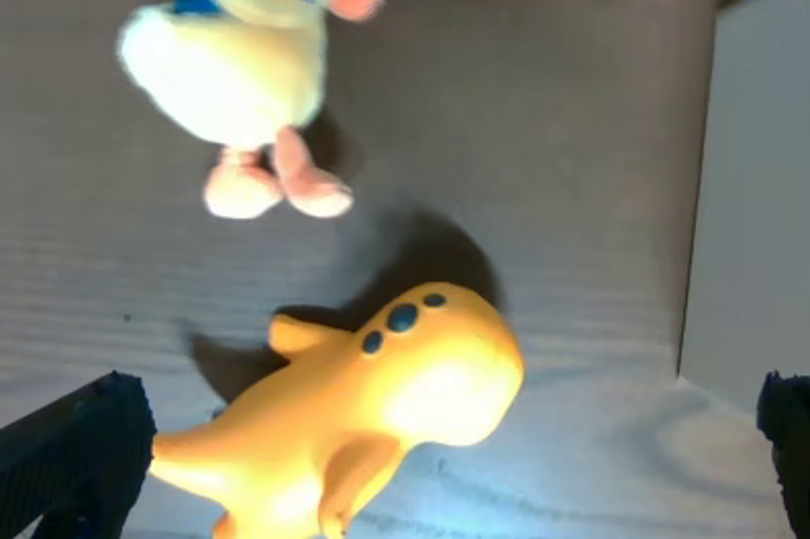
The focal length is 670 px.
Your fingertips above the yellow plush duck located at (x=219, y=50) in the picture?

no

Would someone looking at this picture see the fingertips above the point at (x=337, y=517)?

yes

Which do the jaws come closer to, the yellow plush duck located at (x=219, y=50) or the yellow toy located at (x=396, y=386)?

the yellow toy

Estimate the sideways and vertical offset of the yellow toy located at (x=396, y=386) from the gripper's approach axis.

left by 0.8 inches, down by 4.3 inches

